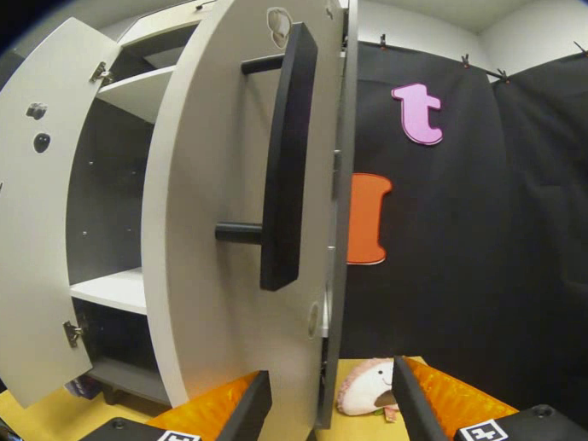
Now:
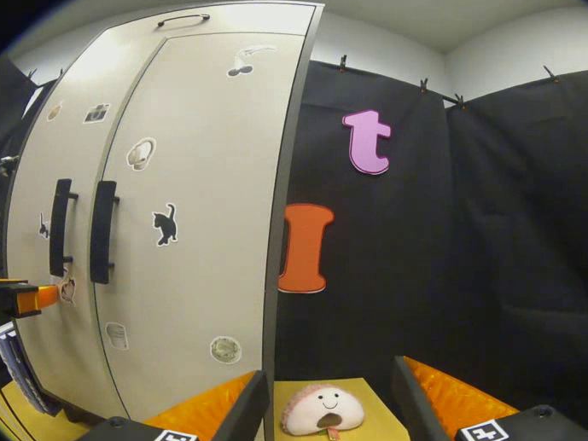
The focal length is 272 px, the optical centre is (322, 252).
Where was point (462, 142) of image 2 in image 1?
[511, 114]
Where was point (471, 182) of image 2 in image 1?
[525, 154]
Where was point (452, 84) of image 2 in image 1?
[491, 60]
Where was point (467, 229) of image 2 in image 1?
[526, 203]
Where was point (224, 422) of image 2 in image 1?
on the gripper
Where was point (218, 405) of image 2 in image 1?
on the gripper
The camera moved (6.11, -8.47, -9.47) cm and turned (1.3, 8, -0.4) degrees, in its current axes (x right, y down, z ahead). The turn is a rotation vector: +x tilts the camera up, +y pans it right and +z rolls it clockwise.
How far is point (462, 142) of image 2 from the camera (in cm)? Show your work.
Match in image 1: (511, 114)
Lens distortion: too large to triangulate
Depth ≈ 107.5 cm
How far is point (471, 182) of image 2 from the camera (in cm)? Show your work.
Match in image 1: (525, 154)
Lens distortion: too large to triangulate
Depth ≈ 103.2 cm
